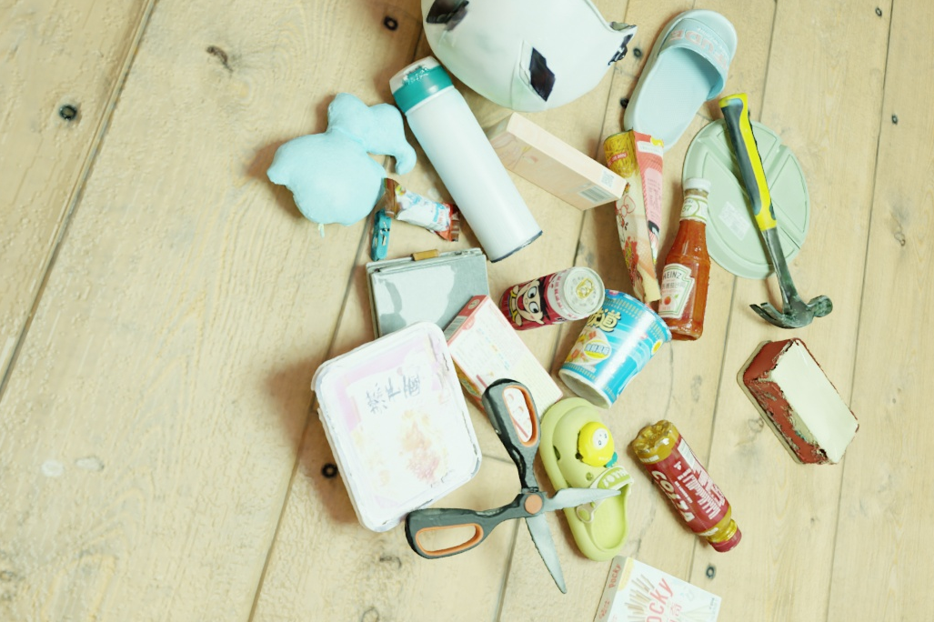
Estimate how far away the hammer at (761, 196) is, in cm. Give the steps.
Edge pixels: (720, 100), (811, 322)
Actual size across the line of sight ~ 32.0 cm
Apparent size = sqrt((811 - 720)**2 + (322 - 100)**2) = 240 px
Focal length ~ 830 px
Distance = focal length * actual size / apparent size = 830 * 32.0 / 240 = 110.7 cm
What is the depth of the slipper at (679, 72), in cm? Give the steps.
Edge pixels: (723, 16), (663, 148)
Actual size across the line of sight ~ 18.9 cm
Apparent size = sqrt((723 - 663)**2 + (148 - 16)**2) = 145 px
Distance = focal length * actual size / apparent size = 830 * 18.9 / 145 = 108.2 cm
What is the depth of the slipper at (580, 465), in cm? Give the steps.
Edge pixels: (557, 401), (619, 551)
Actual size across the line of sight ~ 17.8 cm
Apparent size = sqrt((619 - 557)**2 + (551 - 401)**2) = 162 px
Distance = focal length * actual size / apparent size = 830 * 17.8 / 162 = 91.2 cm
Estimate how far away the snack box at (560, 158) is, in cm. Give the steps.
Edge pixels: (489, 127), (612, 202)
Actual size across the line of sight ~ 16.2 cm
Apparent size = sqrt((612 - 489)**2 + (202 - 127)**2) = 144 px
Distance = focal length * actual size / apparent size = 830 * 16.2 / 144 = 93.4 cm
